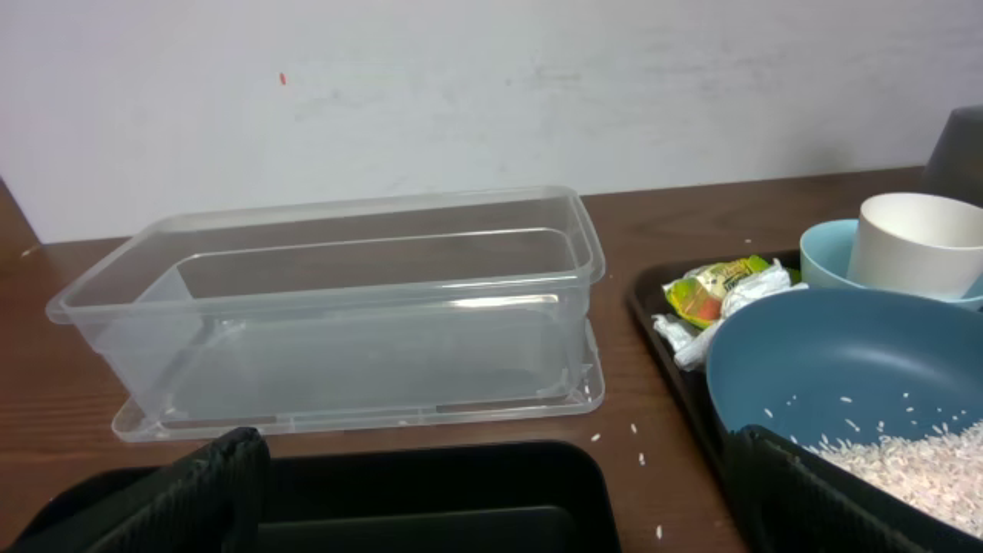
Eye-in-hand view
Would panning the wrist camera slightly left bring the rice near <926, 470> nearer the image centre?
no
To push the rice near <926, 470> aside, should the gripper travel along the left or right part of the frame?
right
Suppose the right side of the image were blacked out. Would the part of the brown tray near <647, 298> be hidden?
yes
